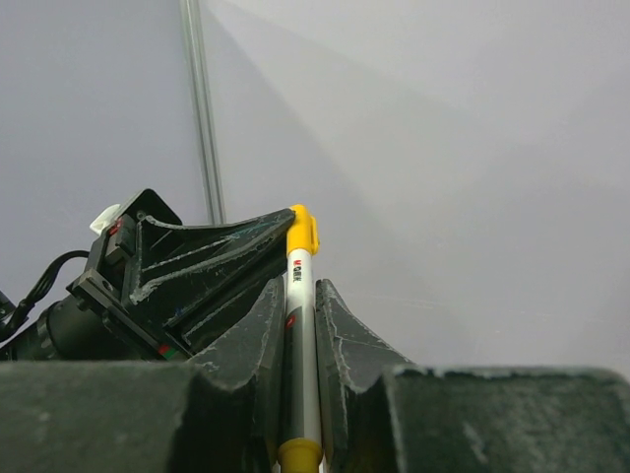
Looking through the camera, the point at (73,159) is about 0.730 metres away.
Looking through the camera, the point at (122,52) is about 0.808 metres away.
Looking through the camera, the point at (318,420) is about 0.093 metres away.
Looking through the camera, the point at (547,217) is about 0.656 metres away.
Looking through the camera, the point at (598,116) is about 0.596 metres away.
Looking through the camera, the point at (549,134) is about 0.630 metres away.
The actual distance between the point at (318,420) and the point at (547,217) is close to 0.669 metres.
